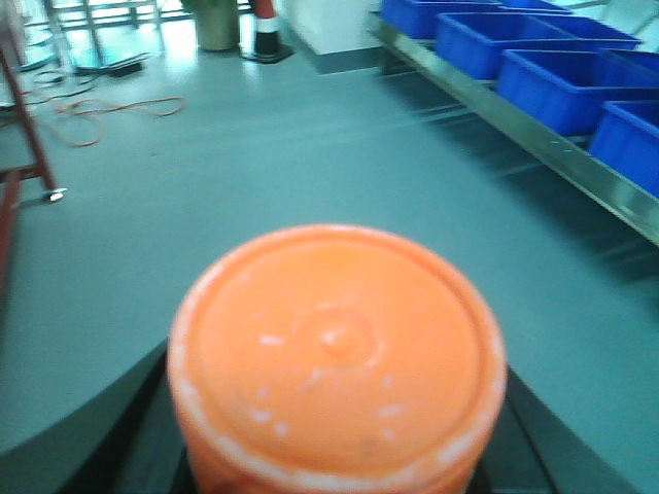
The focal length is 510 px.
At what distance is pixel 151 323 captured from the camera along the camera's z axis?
1439 millimetres

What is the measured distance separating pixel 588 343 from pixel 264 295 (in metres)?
1.555

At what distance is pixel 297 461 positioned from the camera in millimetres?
76

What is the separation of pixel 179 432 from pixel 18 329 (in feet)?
5.121

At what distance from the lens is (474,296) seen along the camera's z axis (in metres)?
0.097

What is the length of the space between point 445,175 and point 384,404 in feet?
6.702

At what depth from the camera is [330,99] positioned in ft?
8.383

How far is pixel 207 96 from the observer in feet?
8.420

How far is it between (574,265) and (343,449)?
1.791 metres

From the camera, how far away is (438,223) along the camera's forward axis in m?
1.810

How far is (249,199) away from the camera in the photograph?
6.246 ft

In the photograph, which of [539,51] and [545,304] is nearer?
[545,304]

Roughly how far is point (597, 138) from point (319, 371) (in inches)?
66.63

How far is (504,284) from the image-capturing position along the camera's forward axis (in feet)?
5.202

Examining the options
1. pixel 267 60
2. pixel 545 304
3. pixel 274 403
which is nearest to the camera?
pixel 274 403

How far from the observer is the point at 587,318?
4.877 feet

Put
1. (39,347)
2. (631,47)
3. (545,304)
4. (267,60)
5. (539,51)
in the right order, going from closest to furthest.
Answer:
(39,347)
(545,304)
(539,51)
(631,47)
(267,60)

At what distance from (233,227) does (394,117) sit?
106.2cm

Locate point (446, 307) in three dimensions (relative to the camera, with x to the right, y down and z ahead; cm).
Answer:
(2.4, 1.5, 9.5)

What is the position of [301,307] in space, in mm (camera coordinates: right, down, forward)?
(-3, 16, 96)

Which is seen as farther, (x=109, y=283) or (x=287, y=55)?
(x=287, y=55)

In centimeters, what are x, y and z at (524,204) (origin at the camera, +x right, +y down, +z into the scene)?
(77.4, -7.7, 191.3)

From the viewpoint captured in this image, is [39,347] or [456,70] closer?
[39,347]
